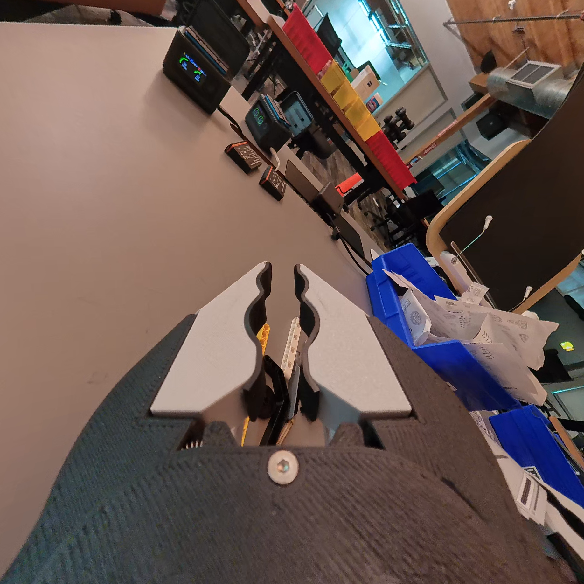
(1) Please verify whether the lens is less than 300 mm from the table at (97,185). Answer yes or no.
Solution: yes
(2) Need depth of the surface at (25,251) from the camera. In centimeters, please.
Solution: about 13.0 cm
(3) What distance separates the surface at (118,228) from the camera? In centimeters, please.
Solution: about 17.4 cm
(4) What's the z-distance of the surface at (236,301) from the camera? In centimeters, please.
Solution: about 10.2 cm
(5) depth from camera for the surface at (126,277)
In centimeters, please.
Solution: about 16.2 cm
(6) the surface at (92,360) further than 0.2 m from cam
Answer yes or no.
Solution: no
